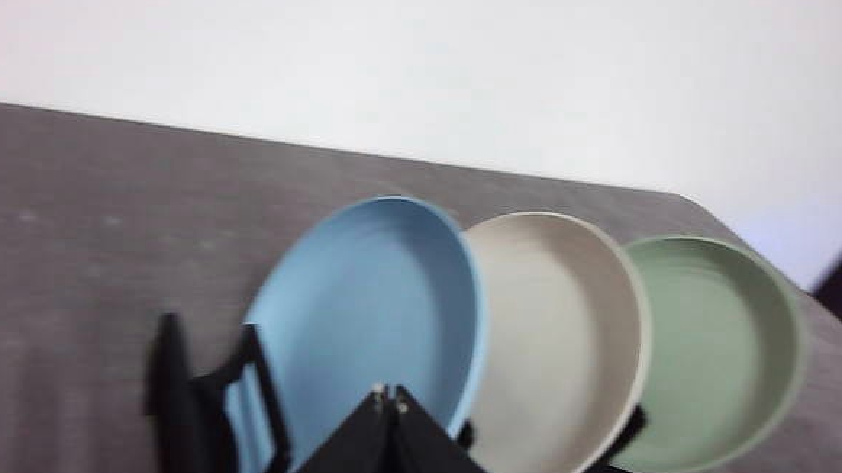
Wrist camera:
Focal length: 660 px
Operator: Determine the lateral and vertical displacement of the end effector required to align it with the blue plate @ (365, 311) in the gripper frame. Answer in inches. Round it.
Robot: Left: 1 inch; down: 4 inches.
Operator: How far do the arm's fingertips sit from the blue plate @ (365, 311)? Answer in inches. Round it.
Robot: 12 inches.
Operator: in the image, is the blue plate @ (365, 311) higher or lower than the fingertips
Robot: The blue plate @ (365, 311) is higher in the image.
